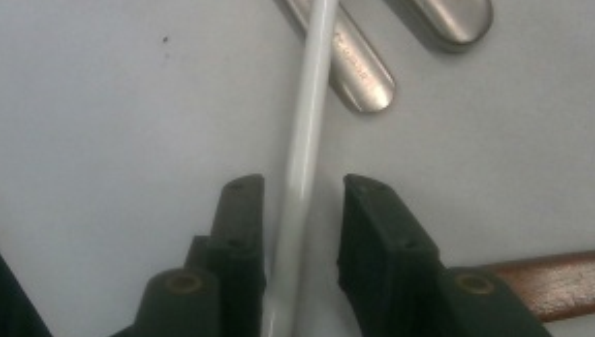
**Question:** what depth is point (284, 280) at
A) 113 mm
B) 231 mm
**Answer:** A

**Question:** I'd like the distance from the camera to point (147, 271).
A) 116 mm
B) 183 mm
**Answer:** A

**Question:** I'd like the distance from the camera to point (331, 166).
A) 19 mm
B) 64 mm
C) 35 mm
D) 119 mm
**Answer:** D

**Question:** If I'm looking through this camera, how far away is point (143, 240)?
A) 117 mm
B) 255 mm
**Answer:** A

